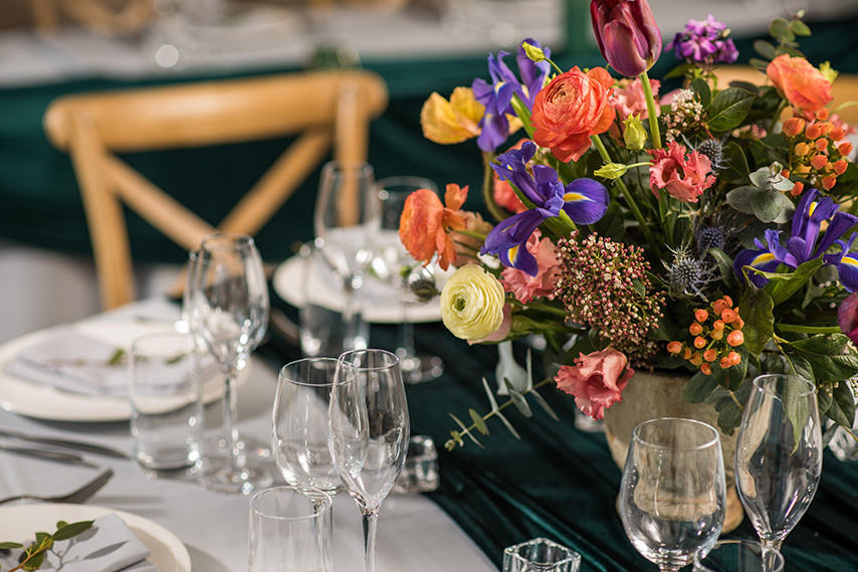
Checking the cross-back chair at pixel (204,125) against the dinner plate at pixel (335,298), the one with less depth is the dinner plate.
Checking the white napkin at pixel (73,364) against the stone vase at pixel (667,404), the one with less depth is the stone vase.
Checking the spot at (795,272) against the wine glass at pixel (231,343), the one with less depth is the spot at (795,272).
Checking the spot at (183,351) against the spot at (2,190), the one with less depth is the spot at (183,351).
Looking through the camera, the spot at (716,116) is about 1.15 meters away.
